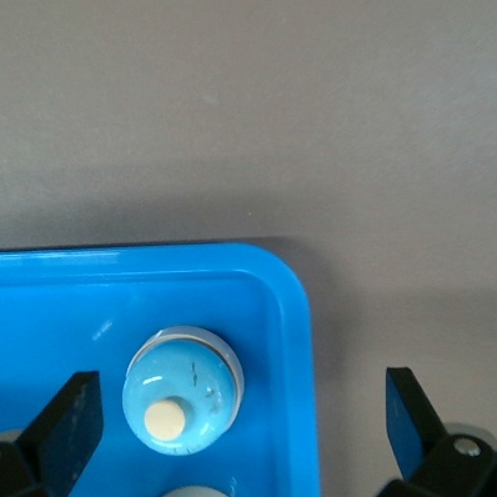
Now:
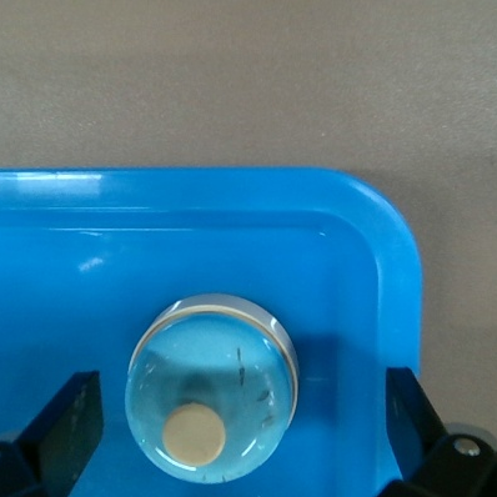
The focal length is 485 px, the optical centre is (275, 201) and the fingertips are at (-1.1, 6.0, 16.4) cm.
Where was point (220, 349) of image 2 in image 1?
[182, 363]
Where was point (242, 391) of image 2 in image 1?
[196, 390]
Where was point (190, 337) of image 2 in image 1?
[163, 356]
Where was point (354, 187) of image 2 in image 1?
[261, 256]
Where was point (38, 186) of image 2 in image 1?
[58, 261]
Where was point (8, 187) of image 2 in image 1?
[39, 264]
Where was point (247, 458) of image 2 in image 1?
[204, 436]
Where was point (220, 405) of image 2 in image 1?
[181, 400]
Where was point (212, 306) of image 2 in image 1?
[179, 335]
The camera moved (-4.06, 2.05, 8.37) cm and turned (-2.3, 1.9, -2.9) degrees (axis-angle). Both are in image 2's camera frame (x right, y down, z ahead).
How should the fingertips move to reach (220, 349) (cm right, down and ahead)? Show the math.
Same point in image 1: (182, 363)
Lens distortion: small
With the camera's turn undone = (182, 363) rotated by (2.3, -1.9, 2.9) degrees = (159, 337)
Parallax in x = 159 - 220 = -61 px
Pixels from centre = 159 - 275 = -116 px
Depth = (focal length * move right - pixels from centre * move ahead) / parallax = (485 * (-4.06) - (-116) * 8.37) / (-61) = (-1969.1 - (-970.92)) / (-61) = -998.18 / (-61) = 16.4 cm
Right of the camera = (x - centre x) * depth / focal length = (220 - 275) * 16.4 / 485 = -1.9 cm
Down from the camera = (y - centre y) * depth / focal length = (349 - 201) * 16.4 / 485 = 5.0 cm
From the fingertips = (right, down, depth) - fingertips = (-1.9, 5.0, 16.4) - (-1.1, 6.0, 16.4) = (-0.8, -1.0, 0.0) cm
Would closing now pinch that exact spot? yes
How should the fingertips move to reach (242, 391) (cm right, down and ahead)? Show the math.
Same point in image 1: (196, 390)
Lens distortion: small
With the camera's turn undone = (196, 390) rotated by (2.3, -1.9, 2.9) degrees = (172, 364)
Parallax in x = 172 - 242 = -70 px
Pixels from centre = 172 - 275 = -103 px
Depth = (focal length * move right - pixels from centre * move ahead) / parallax = (485 * (-4.06) - (-103) * 8.37) / (-70) = (-1969.1 - (-862.11)) / (-70) = -1106.99 / (-70) = 15.8 cm
Right of the camera = (x - centre x) * depth / focal length = (242 - 275) * 15.8 / 485 = -1.1 cm
Down from the camera = (y - centre y) * depth / focal length = (391 - 201) * 15.8 / 485 = 6.2 cm
From the fingertips = (right, down, depth) - fingertips = (-1.1, 6.2, 15.8) - (-1.1, 6.0, 16.4) = (0.0, 0.2, -0.6) cm
Would closing now pinch that exact spot? yes
